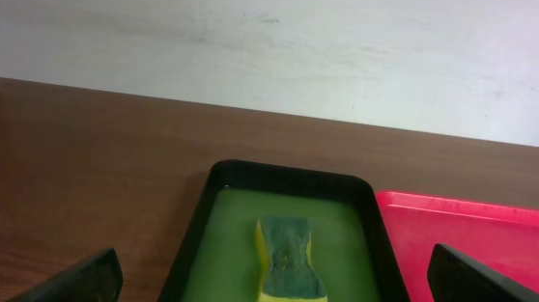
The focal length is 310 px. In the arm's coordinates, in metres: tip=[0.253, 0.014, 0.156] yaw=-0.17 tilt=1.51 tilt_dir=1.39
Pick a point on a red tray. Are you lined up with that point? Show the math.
Red tray: at (525, 241)
Spot straight below the gripper: below the image
Gap right in the image ~ 0.325 m
Gap up in the image ~ 0.207 m
Image right, in the arm's axes = (cos(yaw), sin(yaw)) = (cos(-0.17), sin(-0.17)) = (0.986, -0.169)
Image up, in the arm's axes = (-sin(yaw), cos(yaw)) = (0.169, 0.986)
Move = gap right * image right + gap up * image up = 0.325 * (0.986, -0.169) + 0.207 * (0.169, 0.986) = (0.355, 0.149) m
New position = tip + move = (0.253, 0.014) + (0.355, 0.149) = (0.608, 0.163) m
Length of the move = sqrt(0.355**2 + 0.149**2) = 0.385 m
Lined up (within 0.02 m)? 0.385 >= 0.02, so no
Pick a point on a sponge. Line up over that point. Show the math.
Sponge: at (292, 291)
Spot straight below the gripper: below the image
Gap right in the image ~ 0.031 m
Gap up in the image ~ 0.094 m
Image right, in the arm's axes = (cos(yaw), sin(yaw)) = (cos(-0.17), sin(-0.17)) = (0.986, -0.169)
Image up, in the arm's axes = (-sin(yaw), cos(yaw)) = (0.169, 0.986)
Move = gap right * image right + gap up * image up = 0.031 * (0.986, -0.169) + 0.094 * (0.169, 0.986) = (0.046, 0.087) m
New position = tip + move = (0.253, 0.014) + (0.046, 0.087) = (0.299, 0.101) m
Length of the move = sqrt(0.046**2 + 0.087**2) = 0.098 m
Lined up before the move (within 0.02 m)? 0.098 >= 0.02, so no
